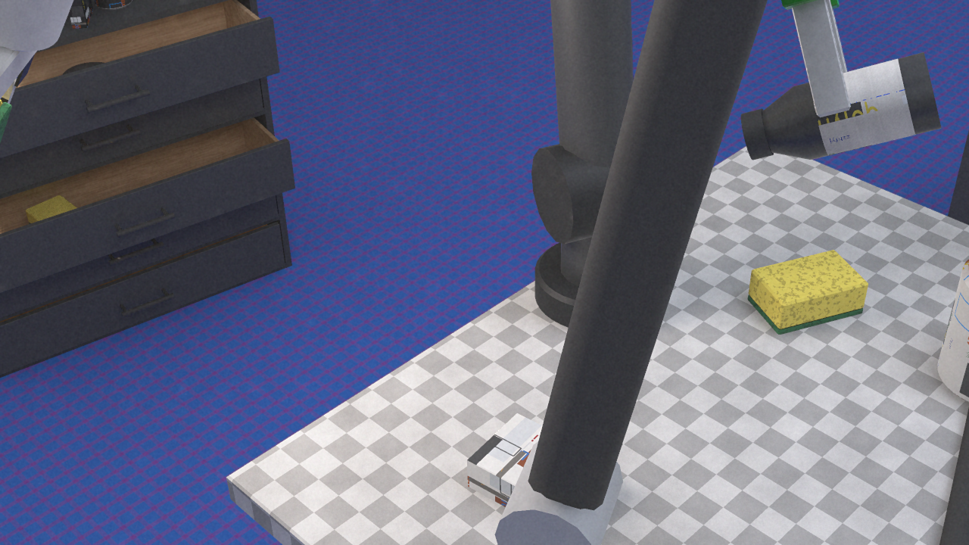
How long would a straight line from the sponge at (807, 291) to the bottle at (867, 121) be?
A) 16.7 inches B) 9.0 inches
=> A
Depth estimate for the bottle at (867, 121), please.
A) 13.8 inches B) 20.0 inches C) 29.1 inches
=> C
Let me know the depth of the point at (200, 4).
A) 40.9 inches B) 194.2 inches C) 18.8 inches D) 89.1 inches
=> D
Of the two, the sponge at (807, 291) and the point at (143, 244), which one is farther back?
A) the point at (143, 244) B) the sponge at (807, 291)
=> A
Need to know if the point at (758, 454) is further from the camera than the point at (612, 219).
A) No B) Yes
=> B
